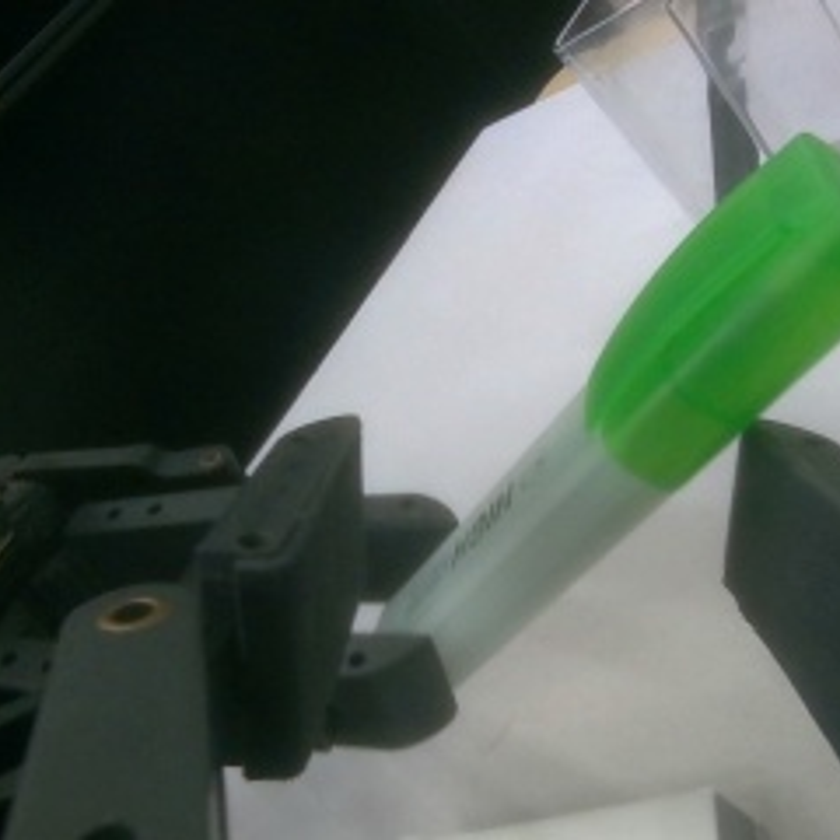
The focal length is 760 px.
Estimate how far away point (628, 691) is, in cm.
19.8
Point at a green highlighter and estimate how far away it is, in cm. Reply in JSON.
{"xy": [803, 253], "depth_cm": 6.5}
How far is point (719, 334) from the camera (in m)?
0.069
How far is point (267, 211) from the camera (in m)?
1.223
